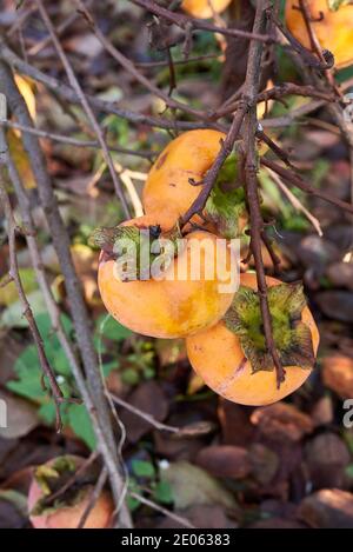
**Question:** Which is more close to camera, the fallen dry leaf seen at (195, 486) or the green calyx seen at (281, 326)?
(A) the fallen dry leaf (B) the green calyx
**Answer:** B

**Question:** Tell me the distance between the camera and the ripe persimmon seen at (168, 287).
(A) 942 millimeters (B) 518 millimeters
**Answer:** B

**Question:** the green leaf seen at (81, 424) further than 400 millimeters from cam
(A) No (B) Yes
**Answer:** B

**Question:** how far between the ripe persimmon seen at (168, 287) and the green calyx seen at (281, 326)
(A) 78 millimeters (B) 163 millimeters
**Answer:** A

